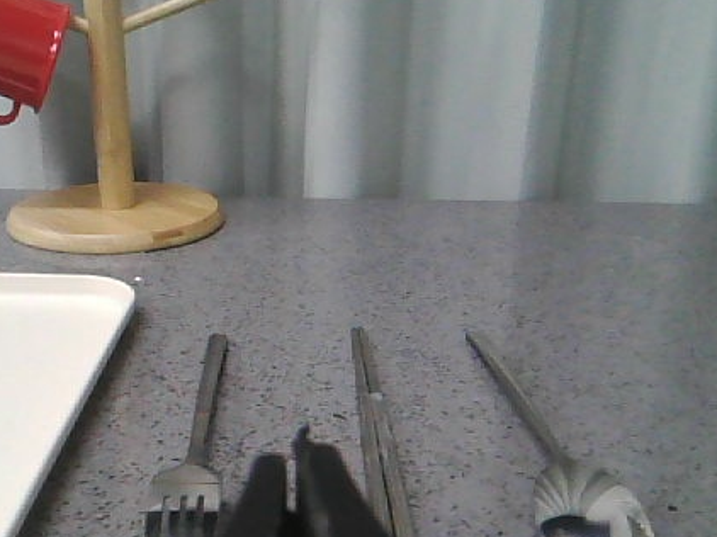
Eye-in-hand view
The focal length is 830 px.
Point (677, 308) appears at a camera distance of 0.479 m.
In the comparison between point (580, 50) and point (94, 390), the closer to the camera is point (94, 390).
From point (94, 390) to point (588, 196) it is 0.461 m.
